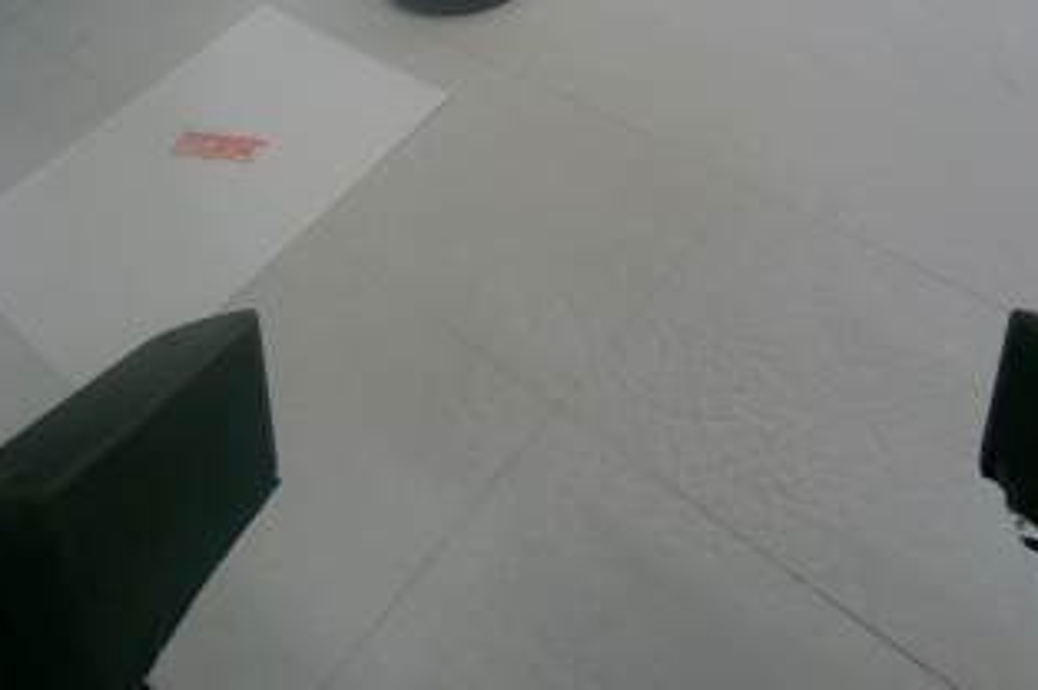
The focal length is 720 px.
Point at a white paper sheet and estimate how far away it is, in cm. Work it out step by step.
Location: (107, 253)
Endpoints: (14, 321), (373, 60)
Size in the image = sqrt((373 - 14)^2 + (321 - 60)^2) = 444 px
Real size: about 14.6 cm
Depth = focal length * real size / size in the image = 720 * 14.6 / 444 = 23.7 cm
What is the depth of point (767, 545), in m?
0.164
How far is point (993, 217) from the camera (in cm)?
20.6
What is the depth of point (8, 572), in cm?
5.5
